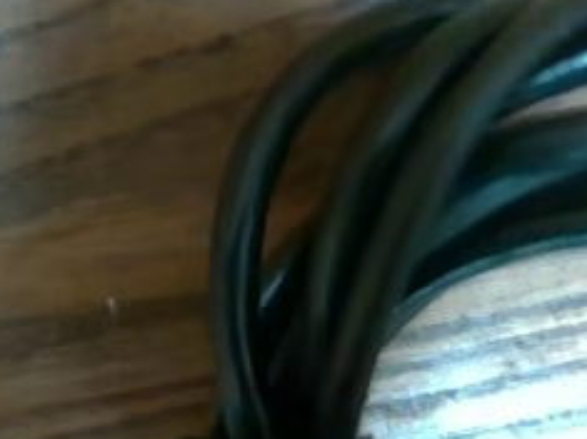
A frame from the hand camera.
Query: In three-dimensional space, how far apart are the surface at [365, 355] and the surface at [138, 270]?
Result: roughly 29mm
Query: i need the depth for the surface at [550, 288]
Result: Approximately 95mm.
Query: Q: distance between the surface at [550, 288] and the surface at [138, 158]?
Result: Somewhere around 50mm.
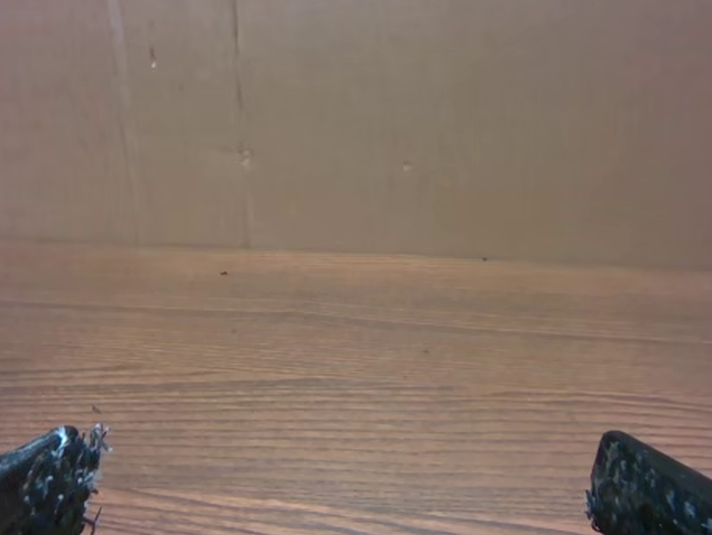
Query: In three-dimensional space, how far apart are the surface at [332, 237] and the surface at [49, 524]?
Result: roughly 564mm
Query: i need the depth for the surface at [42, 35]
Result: Approximately 565mm.
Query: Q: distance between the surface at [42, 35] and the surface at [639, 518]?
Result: Somewhere around 699mm.
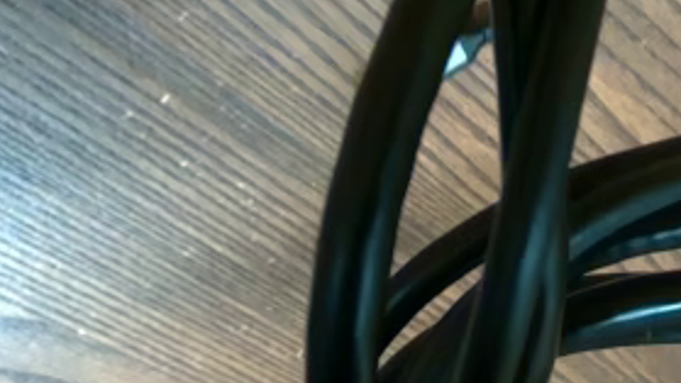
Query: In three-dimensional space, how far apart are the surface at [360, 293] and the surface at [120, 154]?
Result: roughly 169mm
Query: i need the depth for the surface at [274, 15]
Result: Approximately 212mm.
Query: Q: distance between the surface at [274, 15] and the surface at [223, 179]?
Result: Somewhere around 49mm.
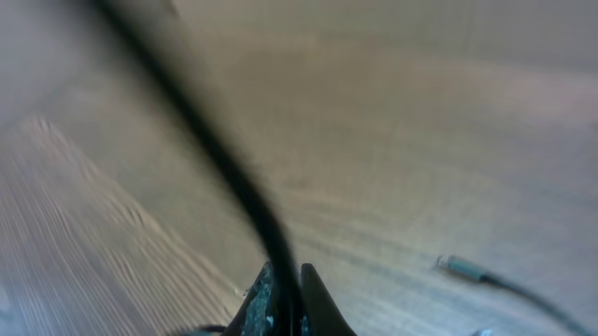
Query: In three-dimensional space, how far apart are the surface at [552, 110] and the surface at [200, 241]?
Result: roughly 368mm
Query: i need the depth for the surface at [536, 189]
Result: Approximately 246mm.
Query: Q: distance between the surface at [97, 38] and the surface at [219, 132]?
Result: Somewhere around 502mm.
